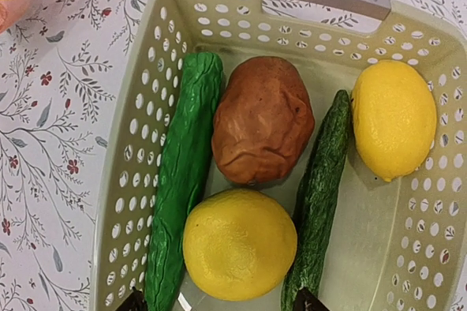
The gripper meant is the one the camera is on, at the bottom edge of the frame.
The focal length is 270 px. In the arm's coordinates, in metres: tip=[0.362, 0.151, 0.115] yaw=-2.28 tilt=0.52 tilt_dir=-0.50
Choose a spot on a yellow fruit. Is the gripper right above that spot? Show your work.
Yellow fruit: at (240, 237)
Spot straight below the gripper: (229, 263)
Offset right in the image ≈ 0.007 m
Offset up in the image ≈ 0.015 m
Image right, in the arm's axes = (cos(yaw), sin(yaw)) = (cos(-2.28), sin(-2.28)) = (-0.651, -0.759)
Image up, in the arm's axes = (-sin(yaw), cos(yaw)) = (0.759, -0.651)
Move = offset right × image right + offset up × image up = 0.007 × (-0.651, -0.759) + 0.015 × (0.759, -0.651) = (0.007, -0.015) m
Goal = tip + move = (0.362, 0.151) + (0.007, -0.015) = (0.369, 0.136) m
Length of the move = √(0.007² + (-0.015)²) = 0.017 m
Lined up (within 0.02 m)? 0.017 < 0.02, so yes
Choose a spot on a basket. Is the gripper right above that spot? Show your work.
Basket: at (396, 253)
Spot straight below the gripper: (229, 263)
Offset right in the image ≈ 0.129 m
Offset up in the image ≈ -0.015 m (measured parallel to the ground, though from here the point appears above the landing spot)
Image right, in the arm's axes = (cos(yaw), sin(yaw)) = (cos(-2.28), sin(-2.28)) = (-0.651, -0.759)
Image up, in the arm's axes = (-sin(yaw), cos(yaw)) = (0.759, -0.651)
Move = offset right × image right + offset up × image up = 0.129 × (-0.651, -0.759) + (-0.015) × (0.759, -0.651) = (-0.095, -0.088) m
Goal = tip + move = (0.362, 0.151) + (-0.095, -0.088) = (0.267, 0.063) m
Length of the move = √((-0.095)² + (-0.088)²) = 0.129 m
Lined up (within 0.02 m)? 0.129 ≥ 0.02, so no
